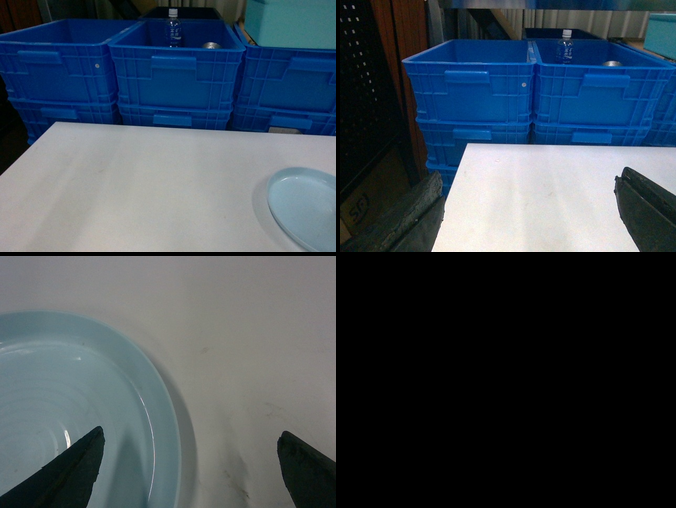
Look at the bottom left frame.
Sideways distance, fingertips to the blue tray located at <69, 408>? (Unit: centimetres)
left: 7.1
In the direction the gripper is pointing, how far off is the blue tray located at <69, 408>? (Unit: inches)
1.0
